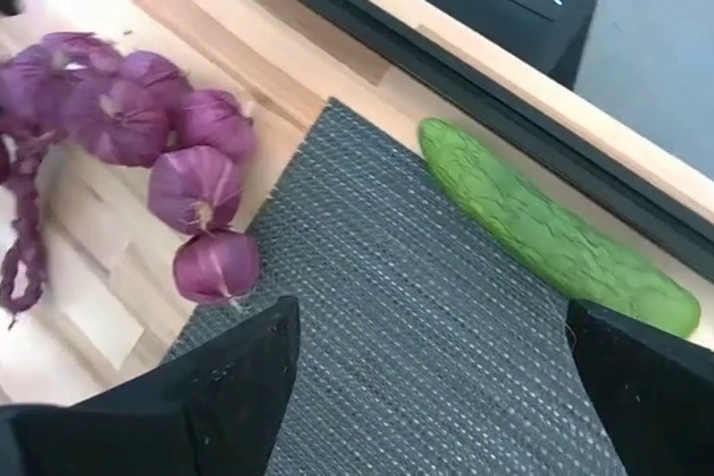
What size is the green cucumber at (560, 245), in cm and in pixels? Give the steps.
Physical size ≈ 16.2 cm
Opposite edges: (421, 148), (690, 336)
Apparent size = √((690 − 421)² + (336 − 148)²) = 328 px
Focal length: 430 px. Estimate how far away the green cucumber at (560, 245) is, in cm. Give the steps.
Distance = focal length × physical size / apparent size = 430 × 16.2 / 328 = 21.2 cm
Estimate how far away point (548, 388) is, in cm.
24.4
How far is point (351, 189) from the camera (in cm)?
28.2
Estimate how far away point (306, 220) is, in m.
0.290
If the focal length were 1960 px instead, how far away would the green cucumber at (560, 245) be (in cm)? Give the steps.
Distance = focal length × physical size / apparent size = 1960 × 16.2 / 328 = 96.8 cm
